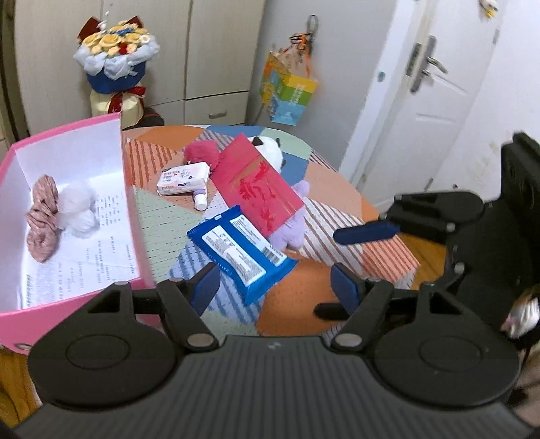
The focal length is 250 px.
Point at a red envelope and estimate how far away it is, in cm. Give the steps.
Pixel: (260, 188)
Opposite edges: (231, 206), (273, 168)
Size in the image = √((273 − 231)² + (206 − 168)²) = 57 px
Real size ≈ 8.5 cm
Distance from the camera = focal length × real size ÷ size in the image = 250 × 8.5 ÷ 57 = 37.3 cm
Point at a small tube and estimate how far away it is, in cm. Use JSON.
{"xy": [199, 199], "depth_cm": 35.9}
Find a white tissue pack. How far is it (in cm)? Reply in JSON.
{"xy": [182, 177], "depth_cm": 36.0}
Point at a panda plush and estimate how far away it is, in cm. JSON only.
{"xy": [270, 152], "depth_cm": 40.0}
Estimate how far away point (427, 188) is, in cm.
151.9
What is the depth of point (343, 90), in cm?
75.1
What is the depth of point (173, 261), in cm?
29.7
